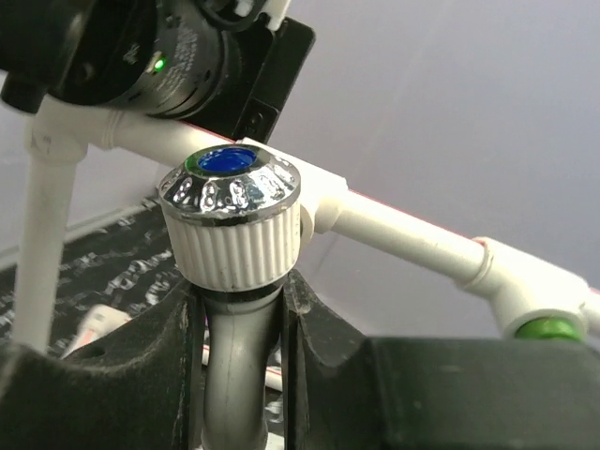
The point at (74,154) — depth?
About 8.6 inches.
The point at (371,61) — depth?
About 25.1 inches.
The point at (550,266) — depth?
About 9.5 inches.
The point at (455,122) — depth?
About 24.4 inches.
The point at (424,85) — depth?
About 24.4 inches.
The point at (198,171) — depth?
About 4.1 inches.
